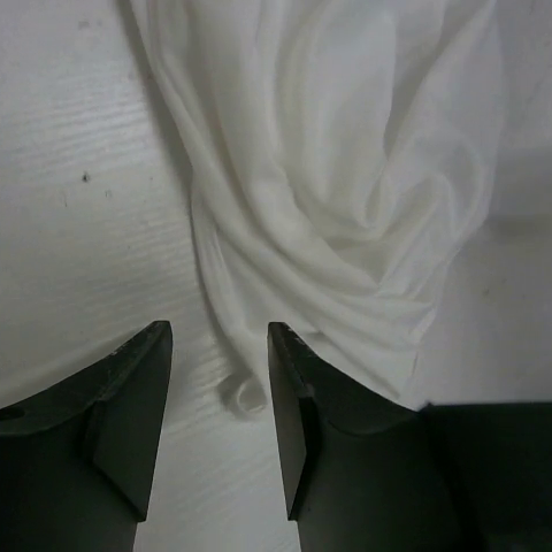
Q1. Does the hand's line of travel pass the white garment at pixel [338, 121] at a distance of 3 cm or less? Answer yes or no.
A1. No.

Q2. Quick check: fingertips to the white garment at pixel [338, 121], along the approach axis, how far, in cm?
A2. 7.2

